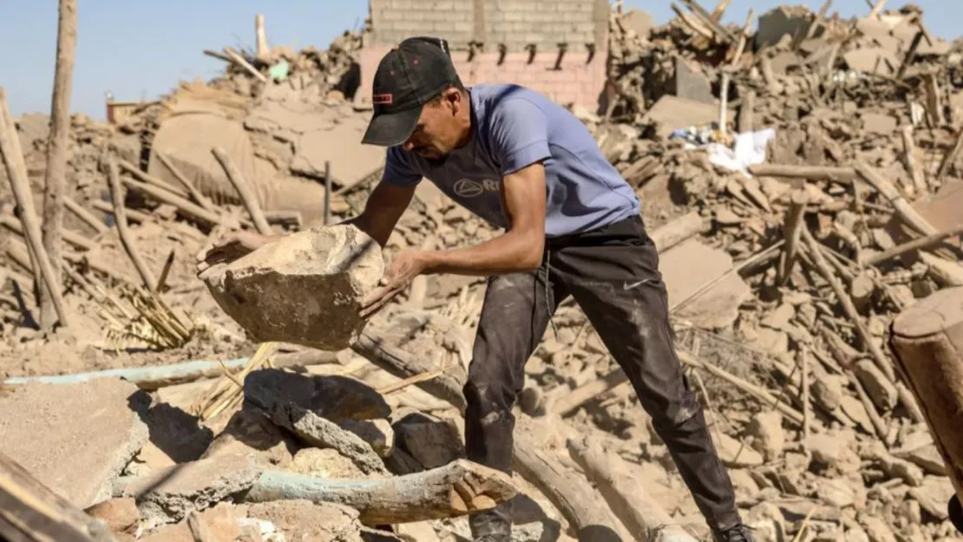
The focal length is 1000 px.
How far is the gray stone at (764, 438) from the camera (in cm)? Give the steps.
Endpoints: (766, 411), (766, 459)
Physical size ≈ 30.6 cm
Apparent size = 459 - 411 = 48 px
Depth = focal length × physical size / apparent size = 1000 × 30.6 / 48 = 637.5 cm
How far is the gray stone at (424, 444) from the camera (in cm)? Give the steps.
Endpoints: (395, 441), (462, 441)
Physical size ≈ 29.0 cm
Apparent size = 462 - 395 = 67 px
Depth = focal length × physical size / apparent size = 1000 × 29.0 / 67 = 432.8 cm
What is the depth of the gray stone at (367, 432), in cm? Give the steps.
Endpoints: (343, 420), (389, 456)
Physical size ≈ 23.7 cm
Apparent size = √((389 - 343)² + (456 - 420)²) = 58 px
Depth = focal length × physical size / apparent size = 1000 × 23.7 / 58 = 408.6 cm
